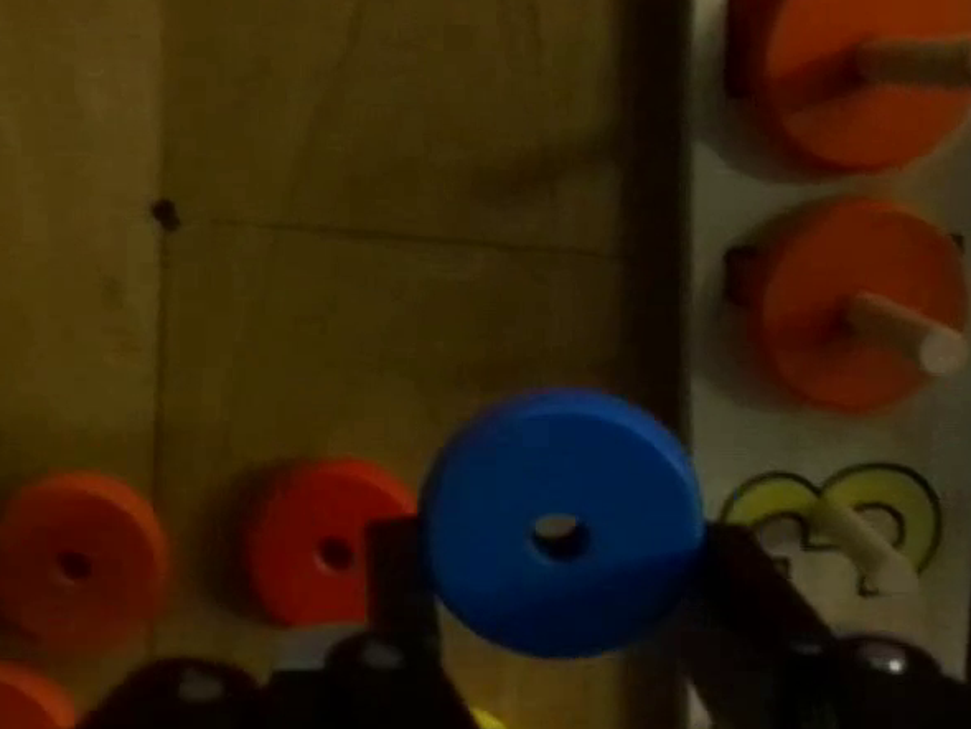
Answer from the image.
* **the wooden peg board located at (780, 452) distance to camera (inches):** 9
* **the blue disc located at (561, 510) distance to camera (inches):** 6
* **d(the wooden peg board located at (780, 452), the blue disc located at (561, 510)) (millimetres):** 83
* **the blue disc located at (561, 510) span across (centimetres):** 4
